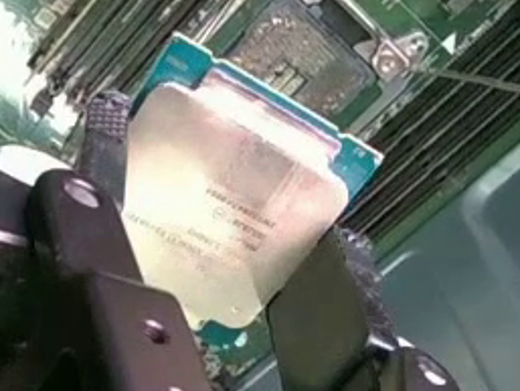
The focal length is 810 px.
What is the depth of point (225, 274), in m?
0.15
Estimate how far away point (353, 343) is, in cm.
12.9
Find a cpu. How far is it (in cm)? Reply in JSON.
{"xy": [227, 201], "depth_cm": 14.6}
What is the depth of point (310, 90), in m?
0.32
